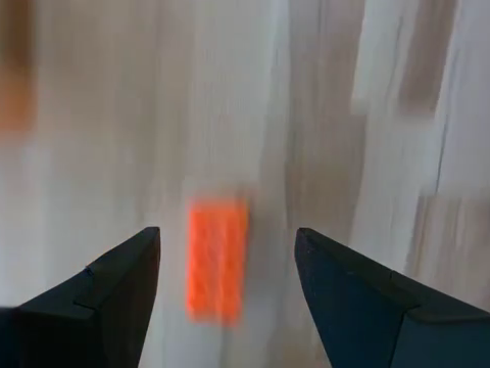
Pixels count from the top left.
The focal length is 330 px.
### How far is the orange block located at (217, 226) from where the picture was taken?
It's 18.1 cm away.

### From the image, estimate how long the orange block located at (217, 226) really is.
I make the orange block located at (217, 226) about 7.5 cm.

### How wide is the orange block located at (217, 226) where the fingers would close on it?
3.2 cm or so.

